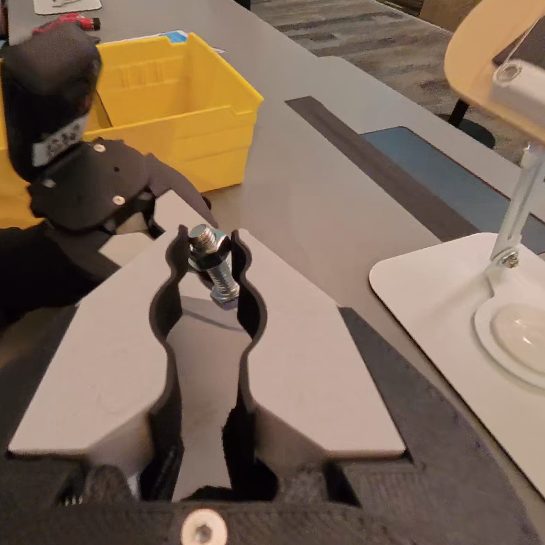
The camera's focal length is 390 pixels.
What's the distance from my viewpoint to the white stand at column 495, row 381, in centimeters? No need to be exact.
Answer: 31 centimeters.
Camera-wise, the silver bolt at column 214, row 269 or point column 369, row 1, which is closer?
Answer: The silver bolt at column 214, row 269.
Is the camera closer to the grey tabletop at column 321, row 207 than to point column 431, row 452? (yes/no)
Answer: No.
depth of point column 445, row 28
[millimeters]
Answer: 3131 millimeters.
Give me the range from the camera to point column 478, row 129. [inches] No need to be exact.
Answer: 74 inches.
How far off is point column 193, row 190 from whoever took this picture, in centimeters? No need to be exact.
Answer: 24 centimeters.
